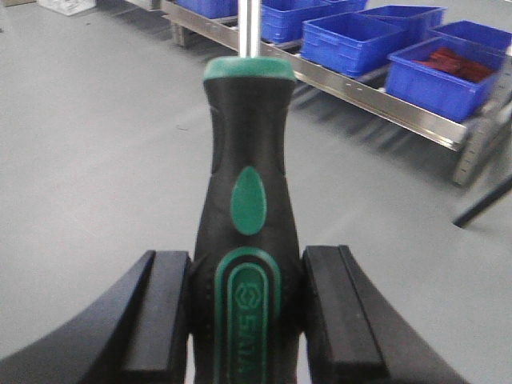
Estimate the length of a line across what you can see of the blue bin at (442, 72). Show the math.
Physical span ≈ 38.3 cm
Edge pixels: (392, 53), (490, 91)
Apparent span = sqrt((490 - 392)^2 + (91 - 53)^2) = 105 px
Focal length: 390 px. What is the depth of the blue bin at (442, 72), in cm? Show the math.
Distance from the camera = focal length * physical span / apparent span = 390 * 38.3 / 105 = 142.3 cm
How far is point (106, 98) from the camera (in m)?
2.29
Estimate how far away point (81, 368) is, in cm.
6.6
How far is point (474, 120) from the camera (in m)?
1.49
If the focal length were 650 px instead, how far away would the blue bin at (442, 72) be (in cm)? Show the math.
Distance from the camera = focal length * physical span / apparent span = 650 * 38.3 / 105 = 237.1 cm
